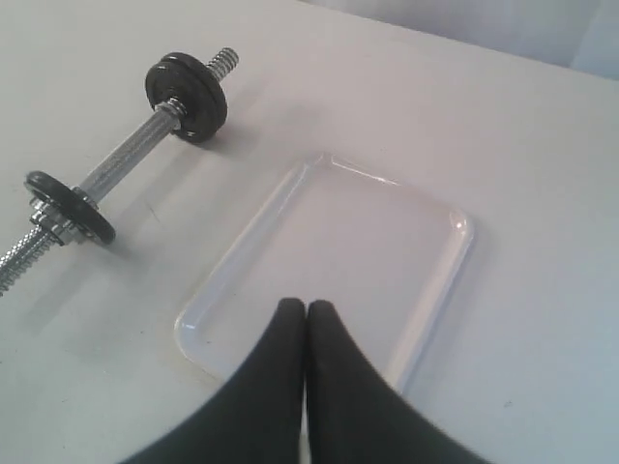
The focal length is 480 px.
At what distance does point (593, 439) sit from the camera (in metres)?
0.38

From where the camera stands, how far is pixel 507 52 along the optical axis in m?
0.66

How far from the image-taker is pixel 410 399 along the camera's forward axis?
411mm

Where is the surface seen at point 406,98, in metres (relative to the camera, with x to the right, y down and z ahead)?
(0.127, -0.143, 0.615)

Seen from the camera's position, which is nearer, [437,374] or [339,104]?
[437,374]

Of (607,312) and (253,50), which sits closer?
(607,312)

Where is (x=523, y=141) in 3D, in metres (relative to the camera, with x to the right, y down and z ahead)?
(0.252, -0.079, 0.561)

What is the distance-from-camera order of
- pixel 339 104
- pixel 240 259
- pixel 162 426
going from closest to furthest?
1. pixel 162 426
2. pixel 240 259
3. pixel 339 104

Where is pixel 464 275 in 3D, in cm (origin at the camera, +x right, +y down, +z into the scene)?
(15.4, 6.6, 47.2)

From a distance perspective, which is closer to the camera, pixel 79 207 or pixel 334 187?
pixel 79 207

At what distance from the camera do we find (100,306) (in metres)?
0.48

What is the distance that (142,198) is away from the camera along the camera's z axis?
553mm

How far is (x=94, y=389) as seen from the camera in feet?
1.43

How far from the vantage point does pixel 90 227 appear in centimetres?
45.0

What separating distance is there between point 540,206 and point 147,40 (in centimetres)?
59.3

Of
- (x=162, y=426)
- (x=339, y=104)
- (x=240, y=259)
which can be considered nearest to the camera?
(x=162, y=426)

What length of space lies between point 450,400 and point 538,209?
22.6cm

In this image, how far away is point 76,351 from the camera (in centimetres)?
45.7

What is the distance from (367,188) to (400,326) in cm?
16.4

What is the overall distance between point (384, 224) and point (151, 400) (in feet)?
0.92

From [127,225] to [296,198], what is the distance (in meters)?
0.19

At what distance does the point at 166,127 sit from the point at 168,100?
0.03 metres

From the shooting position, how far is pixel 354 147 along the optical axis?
57.5cm
